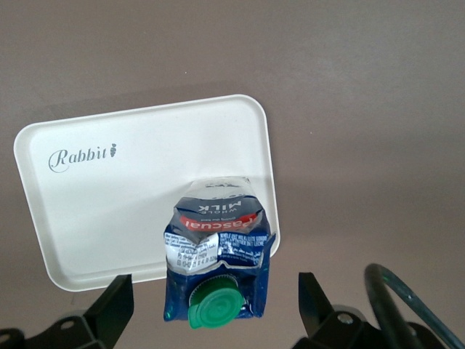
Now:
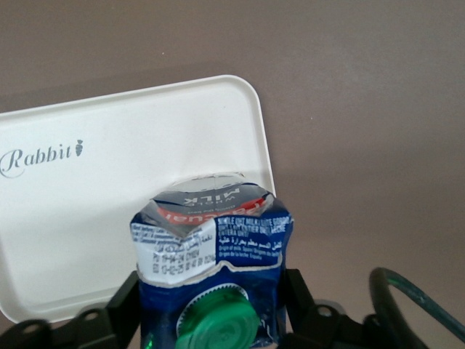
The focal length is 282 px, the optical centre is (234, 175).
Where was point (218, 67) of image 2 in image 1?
[232, 86]
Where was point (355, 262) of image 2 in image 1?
[341, 258]
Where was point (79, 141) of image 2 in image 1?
[113, 145]
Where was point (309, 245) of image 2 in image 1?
[302, 241]
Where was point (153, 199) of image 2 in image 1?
[176, 207]
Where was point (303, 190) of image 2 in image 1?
[300, 194]
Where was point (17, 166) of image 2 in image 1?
[63, 163]
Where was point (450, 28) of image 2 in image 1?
[441, 57]
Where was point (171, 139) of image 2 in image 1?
[189, 147]
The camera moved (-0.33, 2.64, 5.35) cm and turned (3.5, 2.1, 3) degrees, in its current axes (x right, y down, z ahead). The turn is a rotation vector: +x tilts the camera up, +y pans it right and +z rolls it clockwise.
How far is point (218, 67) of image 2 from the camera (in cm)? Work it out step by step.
In image 1: (232, 86)
Lens distortion: small
Corrected for the turn = (232, 86) rotated by (-3.5, -2.1, -3) degrees = (218, 105)
Shift in y = 105 - 67 = 38 px
Pixels from centre = 105 - 175 = -70 px
Depth = (focal length × move down - pixels from centre × move ahead) / shift = (282 × 2.64 - (-70) × 5.35) / 38 = (744.48 - (-374.5)) / 38 = 1118.98 / 38 = 29.4 cm
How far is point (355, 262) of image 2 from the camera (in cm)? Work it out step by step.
In image 1: (341, 258)
Lens distortion: small
Corrected for the turn = (341, 258) rotated by (-3.5, -2.1, -3) degrees = (336, 270)
Shift in x = 336 - 355 = -19 px
Pixels from centre = 336 - 234 = 102 px
Depth = (focal length × move right - pixels from centre × move ahead) / shift = (282 × (-0.33) - 102 × 5.35) / (-19) = (-93.06 - 545.7) / (-19) = -638.76 / (-19) = 33.6 cm
